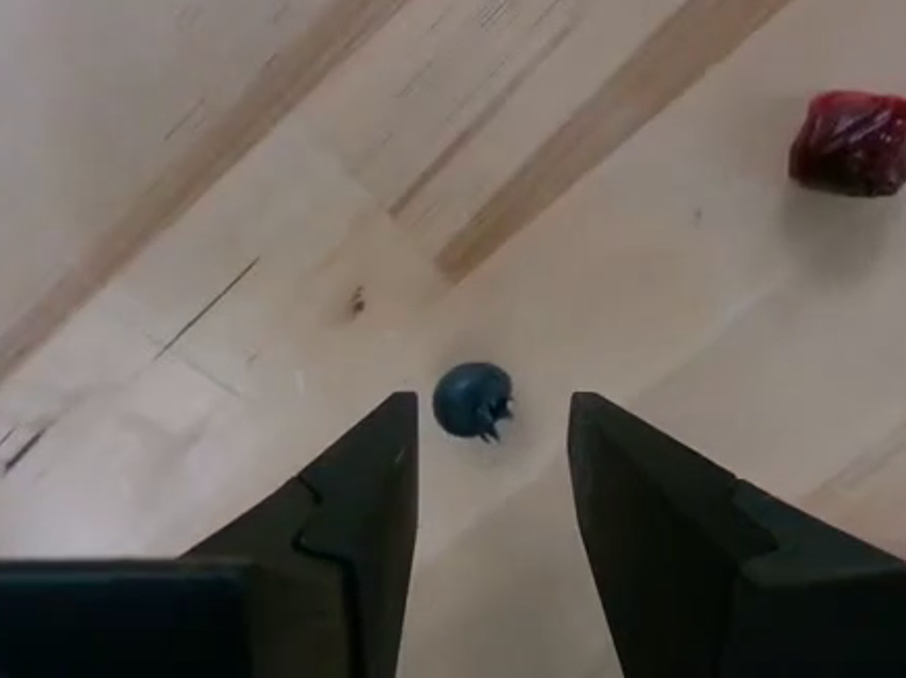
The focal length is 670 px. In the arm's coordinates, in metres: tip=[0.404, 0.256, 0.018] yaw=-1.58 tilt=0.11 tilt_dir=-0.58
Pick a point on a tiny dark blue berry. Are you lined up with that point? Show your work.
Tiny dark blue berry: pixel (473, 399)
Where the gripper would land: (493, 389)
Gap right in the picture ≈ -0.003 m
Gap up in the picture ≈ -0.002 m
Picture right, in the arm's axes = (cos(yaw), sin(yaw)) = (cos(-1.58), sin(-1.58)) = (-0.009, -1.000)
Picture up, in the arm's axes = (-sin(yaw), cos(yaw)) = (1.000, -0.009)
Move = gap right × picture right + gap up × picture up = -0.003 × (-0.009, -1.000) + (-0.002) × (1.000, -0.009) = (-0.002, 0.003) m
New position = tip + move = (0.404, 0.256) + (-0.002, 0.003) = (0.402, 0.259) m
Distance to move = √((-0.002)² + 0.003²) = 0.004 m
Lined up (within 0.02 m)? 0.004 < 0.02, so yes
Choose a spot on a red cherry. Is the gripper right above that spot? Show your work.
Red cherry: pixel (857, 144)
Where the gripper would land: (493, 389)
Gap right in the picture ≈ 0.060 m
Gap up in the picture ≈ 0.045 m
Picture right, in the arm's axes = (cos(yaw), sin(yaw)) = (cos(-1.58), sin(-1.58)) = (-0.009, -1.000)
Picture up, in the arm's axes = (-sin(yaw), cos(yaw)) = (1.000, -0.009)
Move = gap right × picture right + gap up × picture up = 0.060 × (-0.009, -1.000) + 0.045 × (1.000, -0.009) = (0.044, -0.060) m
New position = tip + move = (0.404, 0.256) + (0.044, -0.060) = (0.448, 0.196) m
Distance to move = √(0.044² + (-0.060)²) = 0.074 m
Lined up (within 0.02 m)? 0.074 ≥ 0.02, so no
